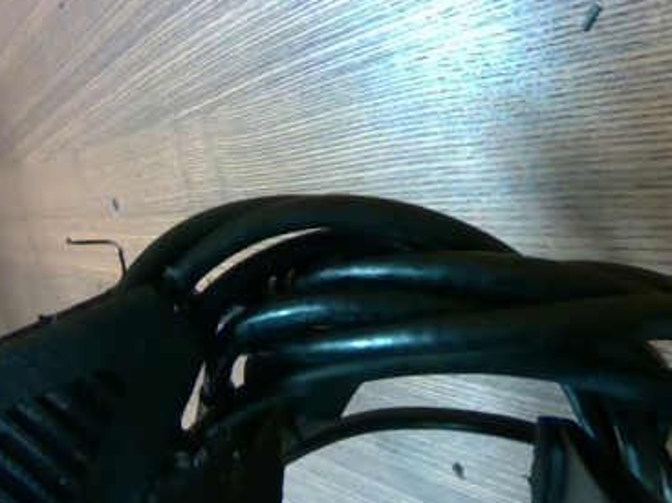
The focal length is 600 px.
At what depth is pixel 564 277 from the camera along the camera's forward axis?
8.3 cm

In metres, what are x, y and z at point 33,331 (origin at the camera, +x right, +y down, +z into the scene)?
(-0.049, 0.013, 0.106)

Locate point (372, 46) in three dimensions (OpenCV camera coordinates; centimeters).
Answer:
(1.3, -6.9, 19.8)

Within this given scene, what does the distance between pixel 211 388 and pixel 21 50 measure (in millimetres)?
473

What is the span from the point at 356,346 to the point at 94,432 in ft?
0.16

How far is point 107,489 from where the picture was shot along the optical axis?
106mm

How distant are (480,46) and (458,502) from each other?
172 mm

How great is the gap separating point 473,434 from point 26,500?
0.15 metres

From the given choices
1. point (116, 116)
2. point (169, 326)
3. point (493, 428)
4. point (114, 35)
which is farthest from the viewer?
point (116, 116)

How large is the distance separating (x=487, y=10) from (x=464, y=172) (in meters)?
0.05

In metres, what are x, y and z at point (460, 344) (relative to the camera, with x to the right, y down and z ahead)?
(0.018, 0.013, 0.083)

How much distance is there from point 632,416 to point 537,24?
0.10 meters

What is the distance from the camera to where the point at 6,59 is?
1.720 feet

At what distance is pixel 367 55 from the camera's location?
20.2 cm

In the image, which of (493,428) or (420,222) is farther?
(493,428)

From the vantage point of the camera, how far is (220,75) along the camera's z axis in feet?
0.91

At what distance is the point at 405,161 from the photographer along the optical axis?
202 mm

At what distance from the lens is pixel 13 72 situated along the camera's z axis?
0.52 meters

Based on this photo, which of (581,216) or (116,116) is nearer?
(581,216)

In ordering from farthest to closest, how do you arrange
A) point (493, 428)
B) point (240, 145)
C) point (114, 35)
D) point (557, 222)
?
1. point (114, 35)
2. point (240, 145)
3. point (493, 428)
4. point (557, 222)

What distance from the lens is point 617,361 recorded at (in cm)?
8.0

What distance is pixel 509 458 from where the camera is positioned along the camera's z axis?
204 mm

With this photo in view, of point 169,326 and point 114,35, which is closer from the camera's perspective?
point 169,326
